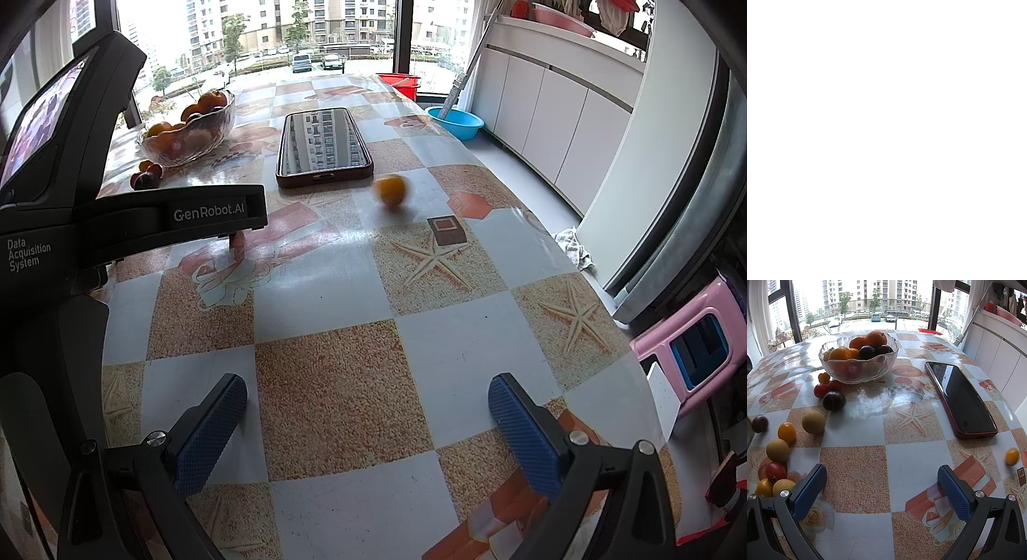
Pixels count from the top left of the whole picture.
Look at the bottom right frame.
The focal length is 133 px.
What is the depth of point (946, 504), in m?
0.09
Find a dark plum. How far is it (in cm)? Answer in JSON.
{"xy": [834, 400], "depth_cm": 14.2}
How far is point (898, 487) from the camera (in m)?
0.11
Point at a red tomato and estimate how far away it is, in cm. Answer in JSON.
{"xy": [776, 471], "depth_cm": 9.3}
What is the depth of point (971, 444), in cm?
12.9
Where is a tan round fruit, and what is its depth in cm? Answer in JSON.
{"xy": [814, 422], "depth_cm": 12.1}
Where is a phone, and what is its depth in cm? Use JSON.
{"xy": [962, 396], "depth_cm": 16.4}
